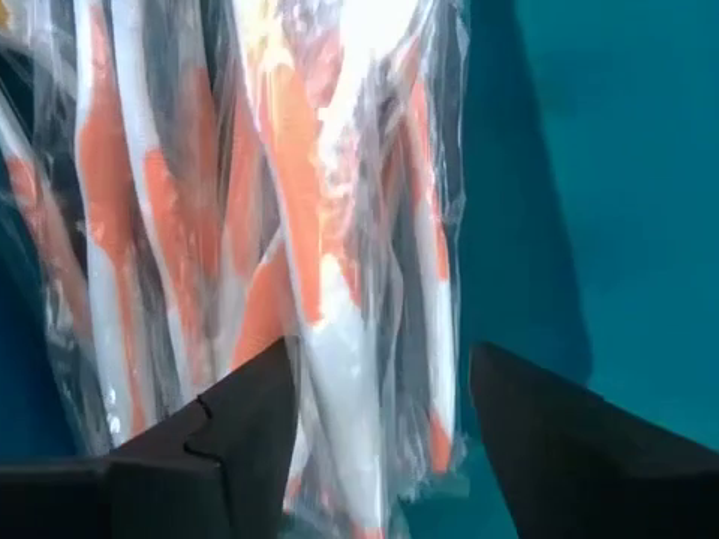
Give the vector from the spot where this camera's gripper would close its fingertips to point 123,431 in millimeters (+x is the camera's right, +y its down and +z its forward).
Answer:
(-69, 23, 17)

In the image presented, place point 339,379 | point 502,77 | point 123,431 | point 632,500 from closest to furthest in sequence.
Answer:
point 632,500, point 339,379, point 123,431, point 502,77

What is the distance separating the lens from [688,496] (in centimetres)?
4.9

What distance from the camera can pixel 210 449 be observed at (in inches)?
2.34

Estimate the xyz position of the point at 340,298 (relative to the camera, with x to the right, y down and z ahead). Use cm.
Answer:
(-0.4, 0.6, 10.4)

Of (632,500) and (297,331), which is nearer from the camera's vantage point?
(632,500)

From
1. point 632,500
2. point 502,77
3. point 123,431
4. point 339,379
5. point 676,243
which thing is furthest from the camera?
point 676,243

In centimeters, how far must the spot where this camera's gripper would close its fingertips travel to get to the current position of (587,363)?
10.9

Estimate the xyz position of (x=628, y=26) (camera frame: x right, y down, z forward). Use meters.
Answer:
(0.086, -0.078, 0.158)

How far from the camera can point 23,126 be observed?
0.400ft

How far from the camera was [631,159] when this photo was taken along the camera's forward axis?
0.168 m

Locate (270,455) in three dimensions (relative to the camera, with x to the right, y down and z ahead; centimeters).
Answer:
(-1.5, 3.1, 7.9)

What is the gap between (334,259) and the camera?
0.342 feet

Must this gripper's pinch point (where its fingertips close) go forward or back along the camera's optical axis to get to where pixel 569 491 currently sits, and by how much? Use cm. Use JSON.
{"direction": "back", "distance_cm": 4.1}

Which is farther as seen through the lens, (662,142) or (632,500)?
(662,142)

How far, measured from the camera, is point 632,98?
0.164 m

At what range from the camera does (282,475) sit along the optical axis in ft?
0.292

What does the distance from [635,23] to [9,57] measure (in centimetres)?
18.3

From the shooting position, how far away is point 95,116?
11.7 centimetres

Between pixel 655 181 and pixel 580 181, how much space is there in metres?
0.029

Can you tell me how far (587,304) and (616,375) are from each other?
0.108 feet

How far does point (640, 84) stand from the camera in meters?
0.163

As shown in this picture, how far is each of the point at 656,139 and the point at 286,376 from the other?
0.154 metres

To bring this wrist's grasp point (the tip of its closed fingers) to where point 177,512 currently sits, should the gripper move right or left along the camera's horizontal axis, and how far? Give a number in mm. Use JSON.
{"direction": "left", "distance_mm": 24}

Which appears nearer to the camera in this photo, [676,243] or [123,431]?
[123,431]

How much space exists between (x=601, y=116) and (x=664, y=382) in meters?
0.104

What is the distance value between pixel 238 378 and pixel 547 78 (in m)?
0.135
